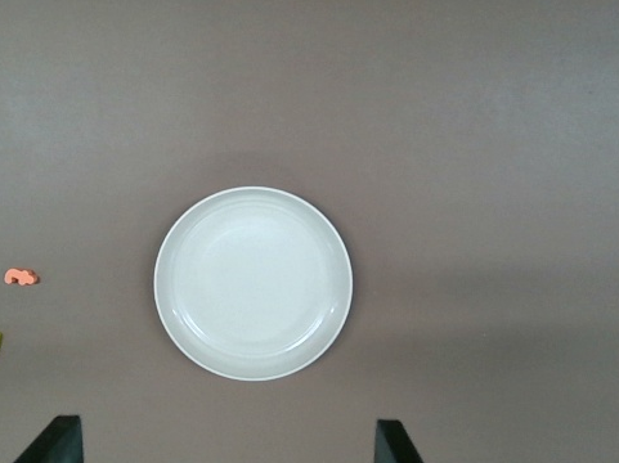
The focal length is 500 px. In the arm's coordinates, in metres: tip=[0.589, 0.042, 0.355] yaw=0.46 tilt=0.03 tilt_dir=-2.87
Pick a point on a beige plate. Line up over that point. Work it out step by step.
Beige plate: at (252, 283)
Spot straight below the gripper: (262, 269)
Offset right in the picture: about -0.010 m
Offset up in the picture: about -0.015 m
Picture right, in the arm's axes = (cos(yaw), sin(yaw)) = (cos(0.46), sin(0.46)) = (0.896, 0.444)
Picture up, in the arm's axes = (-sin(yaw), cos(yaw)) = (-0.444, 0.896)
Move = offset right * picture right + offset up * picture up = -0.010 * (0.896, 0.444) + (-0.015) * (-0.444, 0.896) = (-0.002, -0.018) m
Target = tip + move = (0.589, 0.042) + (-0.002, -0.018) = (0.587, 0.024) m
Distance to move = sqrt((-0.002)^2 + (-0.018)^2) = 0.018 m
Lined up to begin with (within 0.02 m)? 0.018 < 0.02, so yes
